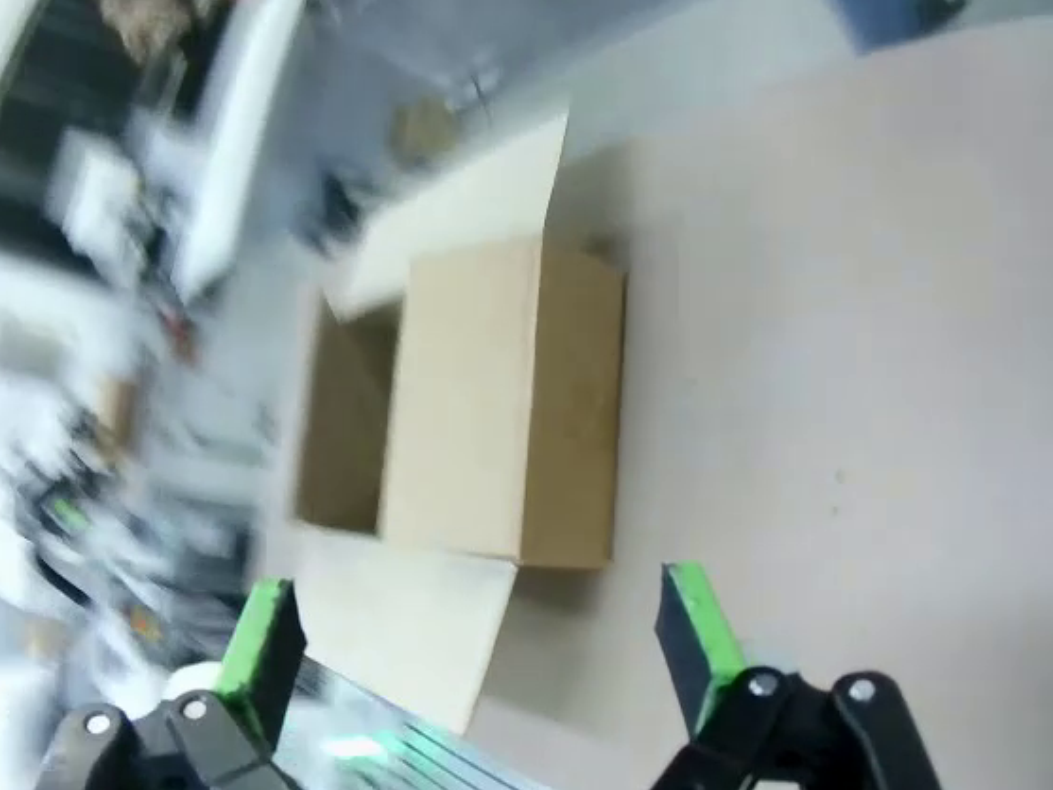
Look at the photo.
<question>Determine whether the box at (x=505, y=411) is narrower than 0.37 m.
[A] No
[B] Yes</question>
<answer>[B] Yes</answer>
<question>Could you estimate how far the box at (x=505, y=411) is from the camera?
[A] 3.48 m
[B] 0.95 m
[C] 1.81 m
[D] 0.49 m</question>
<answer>[D] 0.49 m</answer>
